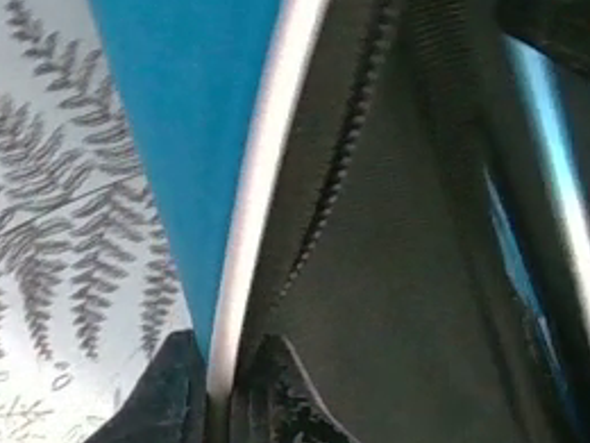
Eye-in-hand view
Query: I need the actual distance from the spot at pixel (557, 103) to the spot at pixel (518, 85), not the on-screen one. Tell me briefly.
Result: 1.1 centimeters
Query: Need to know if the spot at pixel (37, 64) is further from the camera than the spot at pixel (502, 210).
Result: No.
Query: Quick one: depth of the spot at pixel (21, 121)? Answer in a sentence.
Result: The depth is 23.3 centimeters.
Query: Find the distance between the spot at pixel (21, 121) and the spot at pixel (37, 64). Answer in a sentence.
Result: I get 1.4 centimeters.
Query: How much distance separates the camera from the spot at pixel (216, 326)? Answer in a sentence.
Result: The camera is 11.2 centimeters from the spot at pixel (216, 326).
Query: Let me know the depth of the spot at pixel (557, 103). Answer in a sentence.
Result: I'd say 25.8 centimeters.
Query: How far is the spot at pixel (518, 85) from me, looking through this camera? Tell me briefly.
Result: Roughly 25.8 centimeters.
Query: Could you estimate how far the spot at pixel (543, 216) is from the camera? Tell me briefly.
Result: Around 28.2 centimeters.
